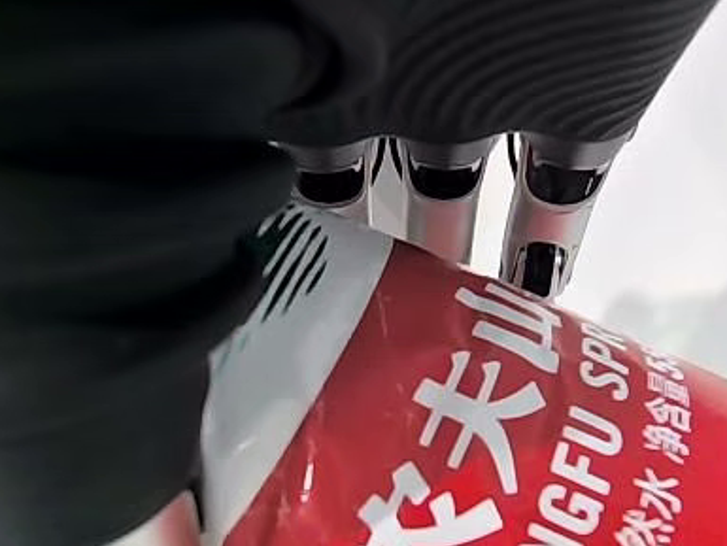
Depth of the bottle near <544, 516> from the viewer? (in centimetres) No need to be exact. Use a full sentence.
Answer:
The camera is separated from the bottle near <544, 516> by 8 cm.
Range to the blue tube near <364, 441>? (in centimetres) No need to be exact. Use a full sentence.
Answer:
I can't see the blue tube here.
